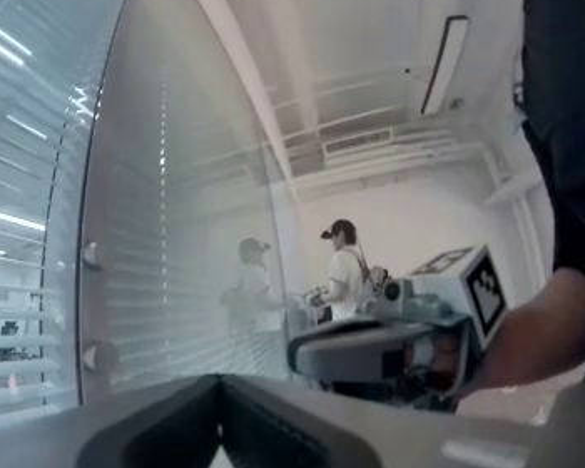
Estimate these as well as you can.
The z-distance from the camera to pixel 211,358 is 43.8 cm.
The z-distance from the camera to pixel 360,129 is 355.7 cm.
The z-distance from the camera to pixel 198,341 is 40.0 cm.
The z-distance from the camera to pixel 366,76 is 274.6 cm.
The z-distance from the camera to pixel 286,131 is 343.7 cm.
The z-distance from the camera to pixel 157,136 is 39.0 cm.
